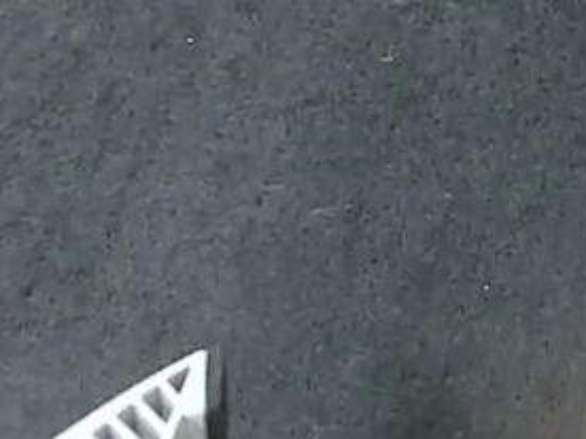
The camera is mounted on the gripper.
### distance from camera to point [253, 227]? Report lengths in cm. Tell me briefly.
I'd say 17.5 cm.

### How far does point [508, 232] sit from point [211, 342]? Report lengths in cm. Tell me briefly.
The distance is about 5.6 cm.

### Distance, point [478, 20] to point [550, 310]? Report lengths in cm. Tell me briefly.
approx 5.8 cm

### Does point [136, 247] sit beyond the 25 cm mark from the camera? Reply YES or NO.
NO

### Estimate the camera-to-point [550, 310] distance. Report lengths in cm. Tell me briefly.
I'd say 16.8 cm.

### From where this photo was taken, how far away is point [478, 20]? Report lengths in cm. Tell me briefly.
18.7 cm or so.

